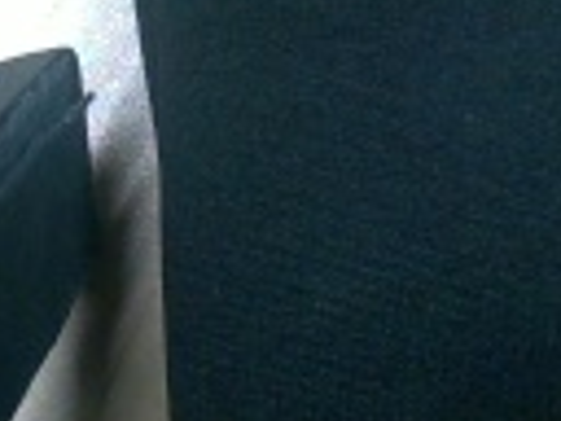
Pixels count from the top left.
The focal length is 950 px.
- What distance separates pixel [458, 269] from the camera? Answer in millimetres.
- 94 millimetres
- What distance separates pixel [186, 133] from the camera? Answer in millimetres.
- 98 millimetres
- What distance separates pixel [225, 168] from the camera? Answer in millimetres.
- 97 millimetres
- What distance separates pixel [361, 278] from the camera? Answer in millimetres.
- 94 millimetres
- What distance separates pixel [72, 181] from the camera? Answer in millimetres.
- 92 millimetres
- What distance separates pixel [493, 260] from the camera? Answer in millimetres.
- 94 millimetres
